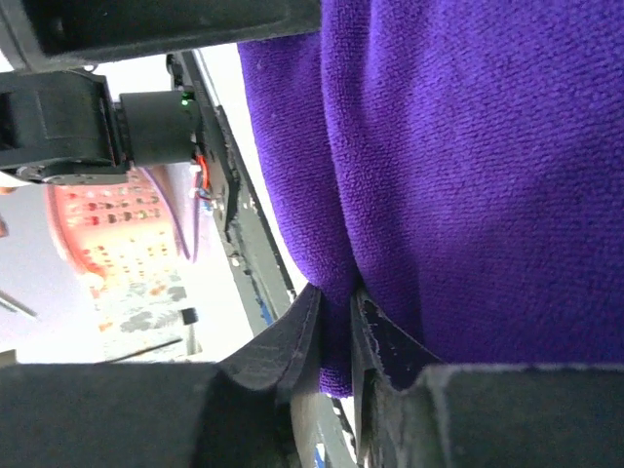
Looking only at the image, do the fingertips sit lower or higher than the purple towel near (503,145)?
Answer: Lower
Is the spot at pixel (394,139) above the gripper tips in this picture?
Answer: Yes
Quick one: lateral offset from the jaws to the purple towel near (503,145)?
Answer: Right 3.5 cm
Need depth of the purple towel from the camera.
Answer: ~8.8 cm
